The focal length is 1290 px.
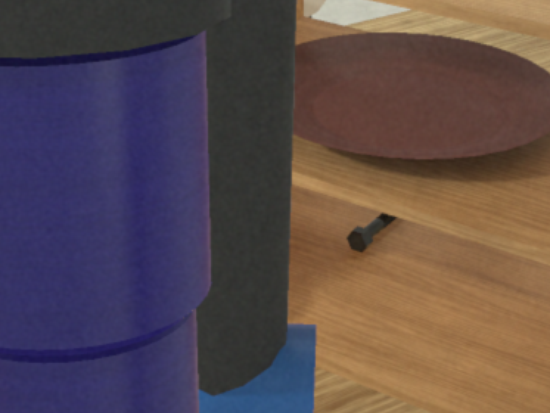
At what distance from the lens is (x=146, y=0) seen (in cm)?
23.3

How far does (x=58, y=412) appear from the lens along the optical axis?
0.866ft

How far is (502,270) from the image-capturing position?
3.607 feet

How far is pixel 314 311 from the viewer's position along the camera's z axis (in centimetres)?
103.7

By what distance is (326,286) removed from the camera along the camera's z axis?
1.07 m

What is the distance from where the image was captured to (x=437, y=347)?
1.00 meters

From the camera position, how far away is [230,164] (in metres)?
0.64

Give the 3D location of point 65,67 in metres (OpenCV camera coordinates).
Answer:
(-0.039, -0.026, 0.235)

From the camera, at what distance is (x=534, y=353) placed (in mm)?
993

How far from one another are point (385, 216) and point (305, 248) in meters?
0.08

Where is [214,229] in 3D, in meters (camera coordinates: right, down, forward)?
(-0.031, 0.012, 0.651)

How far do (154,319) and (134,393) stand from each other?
0.059 ft
